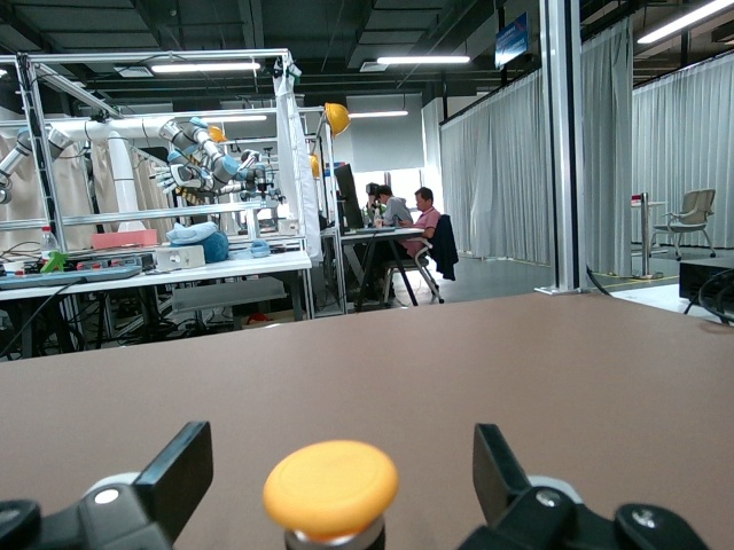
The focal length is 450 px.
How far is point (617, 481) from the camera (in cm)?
23.4
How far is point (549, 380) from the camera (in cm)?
36.8
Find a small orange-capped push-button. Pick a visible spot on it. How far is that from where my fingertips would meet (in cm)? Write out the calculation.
Where the fingertips would meet: pixel (342, 447), depth ≈ 16.4 cm
Small orange-capped push-button: pixel (329, 487), depth ≈ 11.3 cm
Ahead = object depth − fingertip depth = 11.3 − 16.4 = -5.1 cm
Right of the fingertips ≈ 0.0 cm
Down from the fingertips ≈ -0.9 cm
Straight-line distance = √(ahead² + right² + down²) = √((-5.1)² + 0.0² + (-0.9)²) = 5.2 cm
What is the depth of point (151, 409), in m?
0.375
